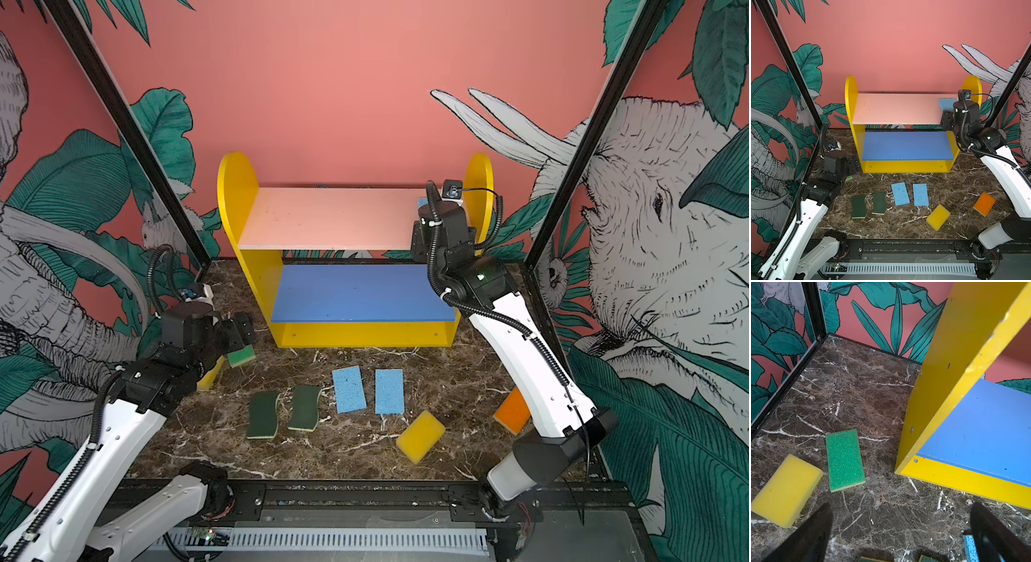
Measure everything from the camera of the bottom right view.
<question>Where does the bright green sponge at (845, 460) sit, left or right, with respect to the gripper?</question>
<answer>The lateral correction needed for the bright green sponge at (845, 460) is to the left.</answer>
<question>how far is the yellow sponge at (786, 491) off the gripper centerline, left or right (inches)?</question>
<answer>The lateral move that lines the hand up with the yellow sponge at (786, 491) is 7.8 inches left.</answer>
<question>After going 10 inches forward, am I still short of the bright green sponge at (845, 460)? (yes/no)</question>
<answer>no</answer>
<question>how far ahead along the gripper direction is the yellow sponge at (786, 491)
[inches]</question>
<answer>Along where the gripper points, the separation between its tips and the yellow sponge at (786, 491) is 5.6 inches.</answer>
